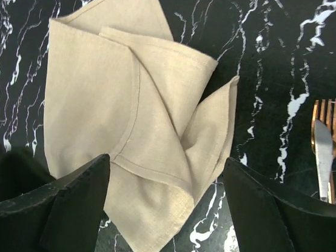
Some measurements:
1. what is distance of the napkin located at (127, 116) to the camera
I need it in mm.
319 mm.
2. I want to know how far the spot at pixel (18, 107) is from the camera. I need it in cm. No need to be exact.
40 cm.
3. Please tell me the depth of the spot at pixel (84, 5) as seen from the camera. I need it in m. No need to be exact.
0.36 m.
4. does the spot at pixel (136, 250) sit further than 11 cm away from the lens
Yep.
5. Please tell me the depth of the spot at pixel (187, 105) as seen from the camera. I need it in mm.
272 mm.
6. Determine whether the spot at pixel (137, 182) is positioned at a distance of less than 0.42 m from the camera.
Yep.
